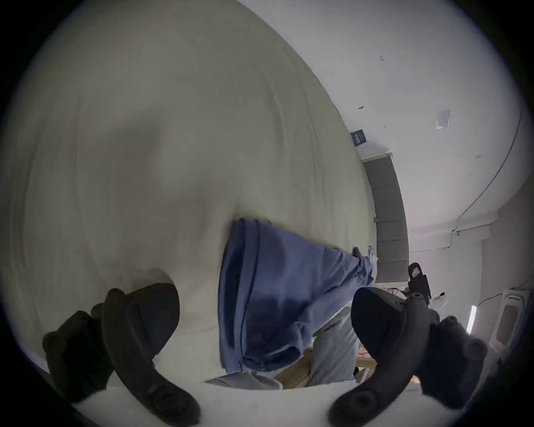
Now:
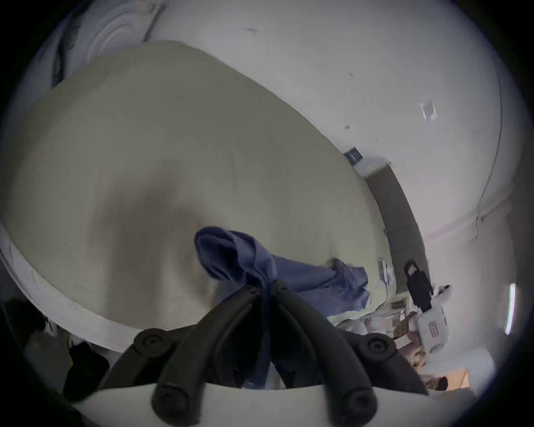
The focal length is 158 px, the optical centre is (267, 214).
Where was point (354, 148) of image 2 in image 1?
[361, 131]
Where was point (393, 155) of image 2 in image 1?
[395, 148]
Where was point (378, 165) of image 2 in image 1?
[379, 153]
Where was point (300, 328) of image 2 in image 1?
on the gripper
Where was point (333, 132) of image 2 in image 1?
[346, 109]
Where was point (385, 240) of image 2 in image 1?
[374, 228]
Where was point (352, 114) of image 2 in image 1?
[371, 97]
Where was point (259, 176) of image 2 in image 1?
[303, 135]
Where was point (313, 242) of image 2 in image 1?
[340, 225]
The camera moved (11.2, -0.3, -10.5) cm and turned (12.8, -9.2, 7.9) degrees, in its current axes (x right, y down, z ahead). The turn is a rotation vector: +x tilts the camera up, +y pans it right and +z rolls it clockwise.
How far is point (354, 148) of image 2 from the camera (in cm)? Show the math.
Match in image 1: (361, 131)
Lens distortion: too large to triangulate
Estimated depth ≈ 116.9 cm
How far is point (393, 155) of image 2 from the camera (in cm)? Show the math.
Match in image 1: (395, 148)
Lens distortion: too large to triangulate
Estimated depth ≈ 115.4 cm
